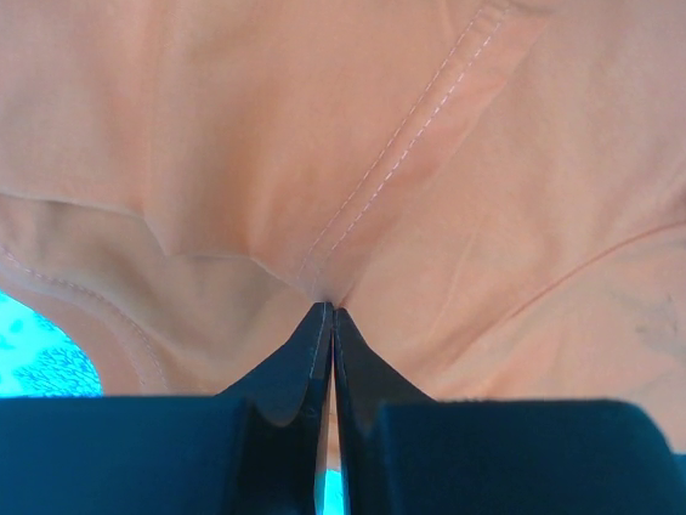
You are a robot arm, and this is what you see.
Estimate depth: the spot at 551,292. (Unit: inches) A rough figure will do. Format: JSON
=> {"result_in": 8}
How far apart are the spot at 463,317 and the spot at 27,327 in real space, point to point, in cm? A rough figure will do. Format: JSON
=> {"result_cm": 17}
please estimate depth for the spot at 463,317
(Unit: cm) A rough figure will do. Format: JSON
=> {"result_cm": 20}
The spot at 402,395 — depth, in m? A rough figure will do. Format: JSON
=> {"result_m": 0.08}
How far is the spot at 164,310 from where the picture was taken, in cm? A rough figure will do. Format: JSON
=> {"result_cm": 18}
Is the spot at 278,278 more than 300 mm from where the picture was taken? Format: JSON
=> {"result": false}
